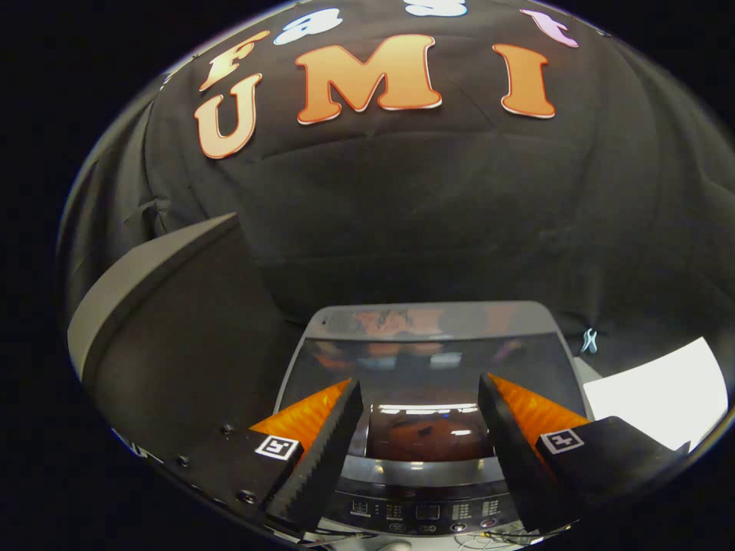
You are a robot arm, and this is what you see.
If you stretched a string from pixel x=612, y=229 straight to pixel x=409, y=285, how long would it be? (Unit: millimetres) 796 mm
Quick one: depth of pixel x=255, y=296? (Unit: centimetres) 30.9 cm
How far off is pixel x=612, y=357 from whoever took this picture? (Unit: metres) 0.759 m
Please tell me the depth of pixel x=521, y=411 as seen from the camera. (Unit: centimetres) 8.2 cm
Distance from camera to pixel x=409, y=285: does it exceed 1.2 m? No
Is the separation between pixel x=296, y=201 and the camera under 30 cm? No
